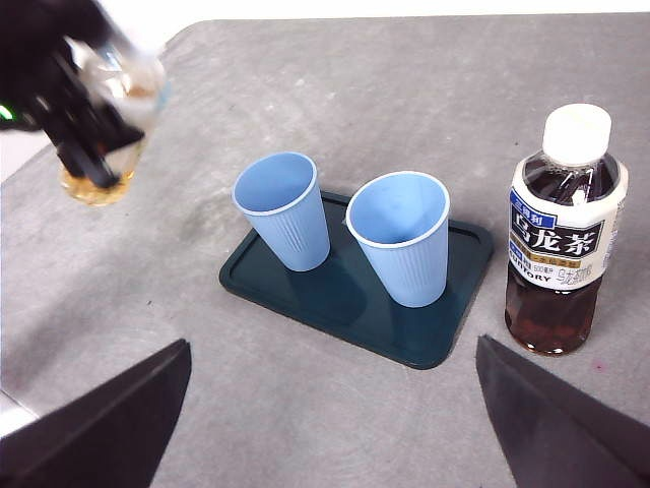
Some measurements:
Aligning the TCP with the cap requires a shift to the right.
The Euclidean distance from the gripper fingertips to the bottle located at [570, 188] is 7 inches.
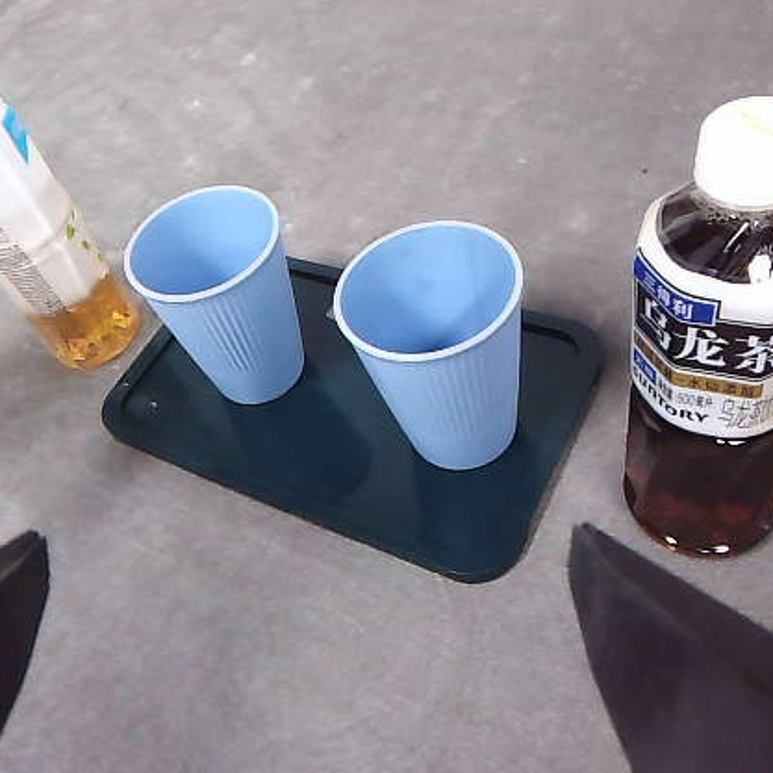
Aligning the TCP with the cap located at [757, 145] requires a shift to the right.
The Euclidean distance from the gripper fingertips to the bottle located at [744, 251] is 7 inches.
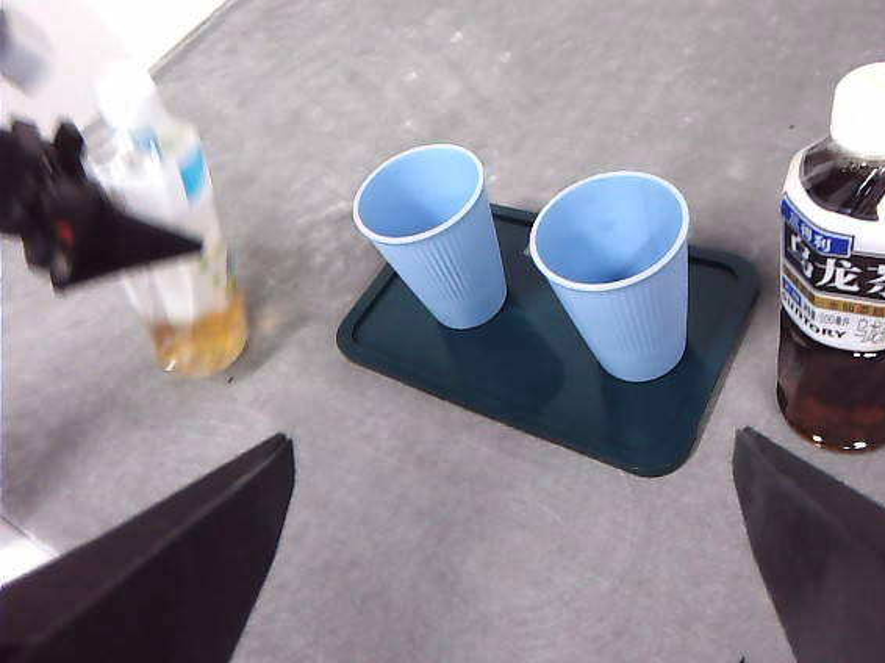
Aligning the TCP with the bottle located at [870, 197] requires a shift to the right.
The Euclidean distance from the gripper fingertips to the cap located at [884, 100] is 7 inches.
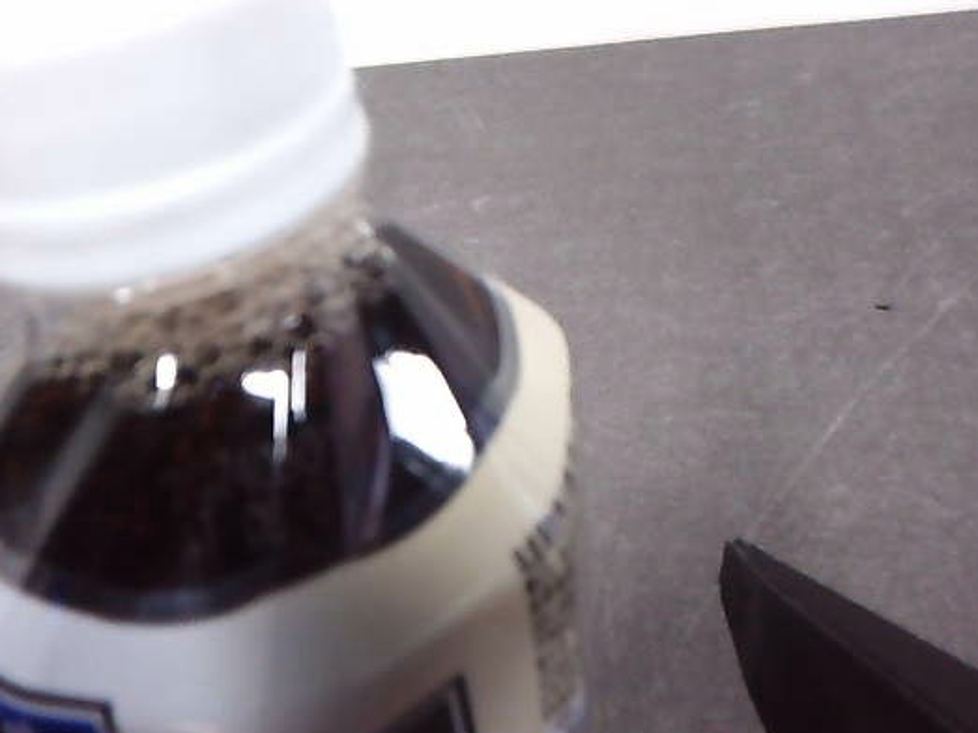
Aligning the TCP with the cap requires a shift to the left.
